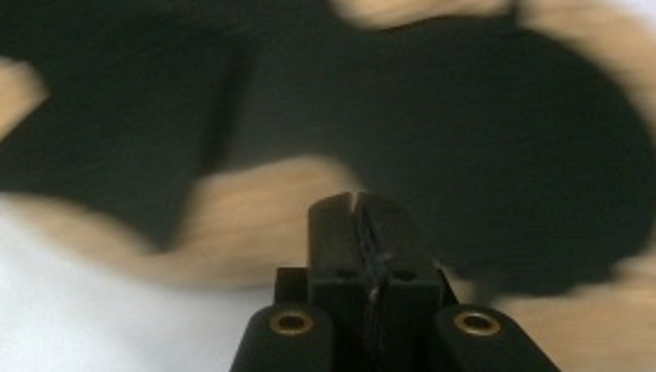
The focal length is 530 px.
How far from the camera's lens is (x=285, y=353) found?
64 mm

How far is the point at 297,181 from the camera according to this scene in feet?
0.409

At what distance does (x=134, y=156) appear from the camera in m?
0.126

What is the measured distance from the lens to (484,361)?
0.064 m

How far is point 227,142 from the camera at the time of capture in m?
0.129

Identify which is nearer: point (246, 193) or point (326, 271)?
point (326, 271)

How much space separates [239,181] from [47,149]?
0.049 metres

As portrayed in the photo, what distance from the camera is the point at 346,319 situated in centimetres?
7.8

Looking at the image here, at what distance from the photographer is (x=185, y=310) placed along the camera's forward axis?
133 mm

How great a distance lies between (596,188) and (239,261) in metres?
0.096

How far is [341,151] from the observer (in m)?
0.134

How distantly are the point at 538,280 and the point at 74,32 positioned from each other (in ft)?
0.454

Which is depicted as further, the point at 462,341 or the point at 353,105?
the point at 353,105

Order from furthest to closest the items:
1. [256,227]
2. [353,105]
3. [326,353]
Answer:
1. [353,105]
2. [256,227]
3. [326,353]

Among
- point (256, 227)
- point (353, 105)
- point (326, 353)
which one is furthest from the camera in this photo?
point (353, 105)

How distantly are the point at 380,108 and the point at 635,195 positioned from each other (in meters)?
0.071

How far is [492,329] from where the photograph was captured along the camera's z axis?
0.070 meters

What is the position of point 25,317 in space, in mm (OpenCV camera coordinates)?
(-78, 34, 130)

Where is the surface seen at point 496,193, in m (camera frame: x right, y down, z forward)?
(0.044, 0.002, 0.139)

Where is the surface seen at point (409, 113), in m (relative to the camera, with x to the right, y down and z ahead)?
(0.022, -0.020, 0.146)

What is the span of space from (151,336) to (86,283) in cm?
2.4

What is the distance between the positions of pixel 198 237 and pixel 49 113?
5.4 centimetres

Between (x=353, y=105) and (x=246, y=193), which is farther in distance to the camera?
(x=353, y=105)
